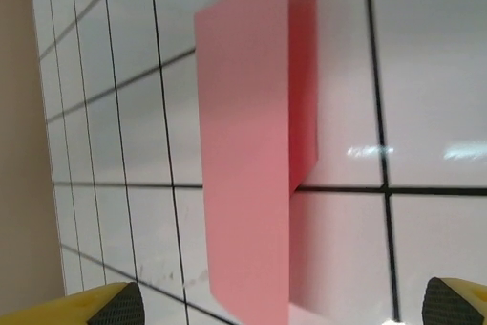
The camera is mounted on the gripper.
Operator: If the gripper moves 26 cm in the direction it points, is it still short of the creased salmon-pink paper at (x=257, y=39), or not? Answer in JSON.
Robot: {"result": false}
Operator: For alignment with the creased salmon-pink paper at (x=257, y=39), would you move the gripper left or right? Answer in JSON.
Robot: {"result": "left"}
